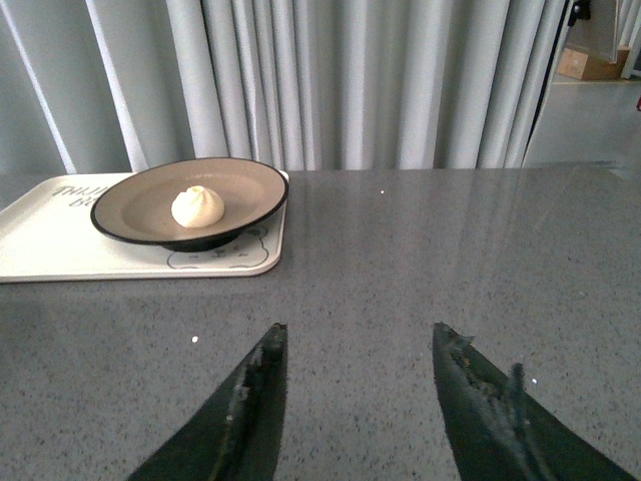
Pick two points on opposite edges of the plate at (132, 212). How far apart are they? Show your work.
Real size ≈ 21.9 cm
Edge pixels: (91, 217), (287, 195)
Apparent size = sqrt((287 - 91)^2 + (217 - 195)^2) = 197 px
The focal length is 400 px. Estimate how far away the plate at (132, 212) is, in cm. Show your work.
Depth = focal length * real size / apparent size = 400 * 21.9 / 197 = 44.5 cm
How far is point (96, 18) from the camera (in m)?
0.529
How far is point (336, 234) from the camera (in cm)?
49.6
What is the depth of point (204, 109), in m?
0.608
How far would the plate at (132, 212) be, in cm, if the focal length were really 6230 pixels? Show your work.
Depth = focal length * real size / apparent size = 6230 * 21.9 / 197 = 692.6 cm
